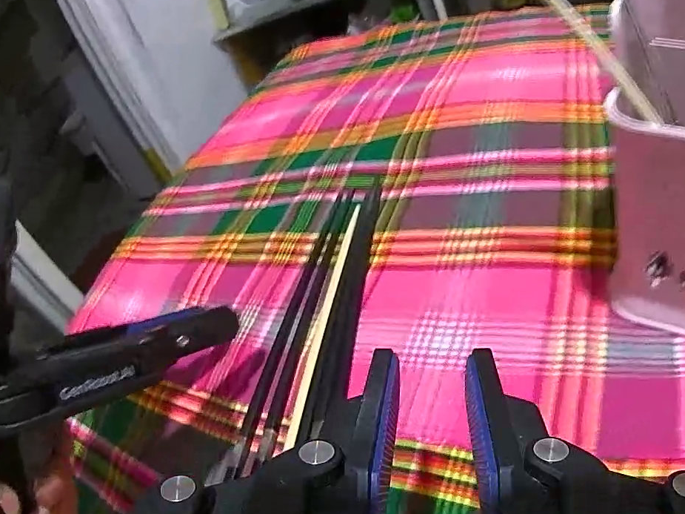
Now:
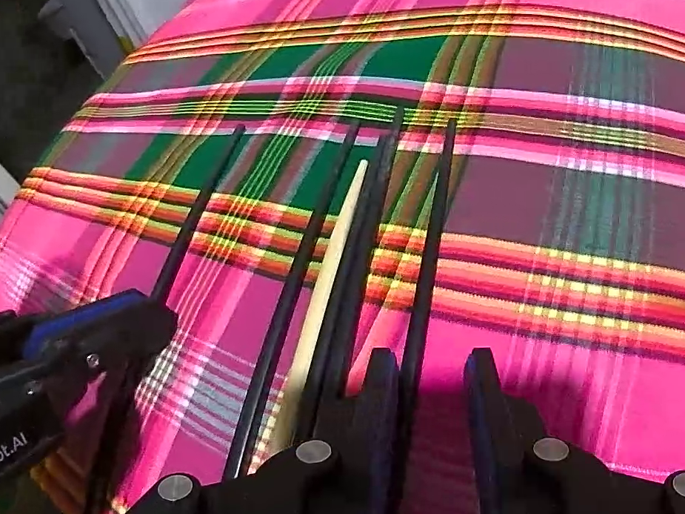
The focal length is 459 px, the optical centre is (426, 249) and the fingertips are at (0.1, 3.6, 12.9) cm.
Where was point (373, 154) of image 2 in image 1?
[362, 203]
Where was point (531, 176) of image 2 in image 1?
[444, 201]
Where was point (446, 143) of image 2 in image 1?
[401, 191]
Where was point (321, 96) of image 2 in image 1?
[331, 177]
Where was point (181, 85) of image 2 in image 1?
[237, 180]
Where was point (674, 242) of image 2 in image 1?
[518, 216]
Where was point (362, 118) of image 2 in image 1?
[356, 185]
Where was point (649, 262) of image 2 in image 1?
[503, 226]
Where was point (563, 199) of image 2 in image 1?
[459, 209]
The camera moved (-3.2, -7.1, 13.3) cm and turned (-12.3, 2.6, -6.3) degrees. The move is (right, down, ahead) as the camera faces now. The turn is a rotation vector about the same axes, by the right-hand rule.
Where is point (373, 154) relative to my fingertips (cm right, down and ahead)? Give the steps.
Match in image 1: (362, 203)
Lens distortion: small
Corrected for the turn = (362, 203) rotated by (12.3, -2.6, 6.3) degrees = (348, 91)
Shift in y = 91 - 154 = -63 px
Pixels from centre = 91 - 249 = -158 px
Depth = (focal length * move down - pixels from centre * move ahead) / shift = (459 * (-7.1) - (-158) * 13.3) / (-63) = (-3258.9 - (-2101.4)) / (-63) = -1157.5 / (-63) = 18.4 cm
Right of the camera = (x - centre x) * depth / focal length = (373 - 426) * 18.4 / 459 = -2.1 cm
Down from the camera = (y - centre y) * depth / focal length = (154 - 249) * 18.4 / 459 = -3.8 cm
Offset = (right, down, depth) - fingertips = (-2.1, -3.8, 18.4) - (0.1, 3.6, 12.9) = (-2.2, -7.4, 5.5) cm
Would the fingertips close on that exact spot? no
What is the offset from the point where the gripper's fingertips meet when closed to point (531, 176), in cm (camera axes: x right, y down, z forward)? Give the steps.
Match in image 1: (444, 201)
Lens distortion: small
Corrected for the turn = (444, 201) rotated by (12.3, -2.6, 6.3) degrees = (434, 99)
Shift in x = 434 - 531 = -97 px
Pixels from centre = 434 - 426 = 8 px
Depth = (focal length * move right - pixels from centre * move ahead) / shift = (459 * (-3.2) - 8 * 13.3) / (-97) = (-1468.8 - 106.4) / (-97) = -1575.2 / (-97) = 16.2 cm
Right of the camera = (x - centre x) * depth / focal length = (531 - 426) * 16.2 / 459 = 3.7 cm
Down from the camera = (y - centre y) * depth / focal length = (176 - 249) * 16.2 / 459 = -2.6 cm
Offset = (right, down, depth) - fingertips = (3.7, -2.6, 16.2) - (0.1, 3.6, 12.9) = (3.6, -6.2, 3.3) cm
Would the fingertips close on that exact spot? no
